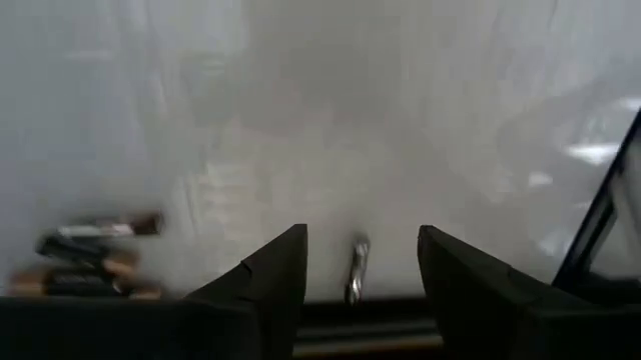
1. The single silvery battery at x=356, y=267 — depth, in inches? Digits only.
7.7
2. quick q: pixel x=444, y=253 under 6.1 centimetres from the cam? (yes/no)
no
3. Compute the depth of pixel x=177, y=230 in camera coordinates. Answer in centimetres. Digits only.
17.0
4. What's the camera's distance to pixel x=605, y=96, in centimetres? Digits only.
16.3
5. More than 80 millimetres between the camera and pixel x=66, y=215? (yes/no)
yes
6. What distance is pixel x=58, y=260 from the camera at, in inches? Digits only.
6.6
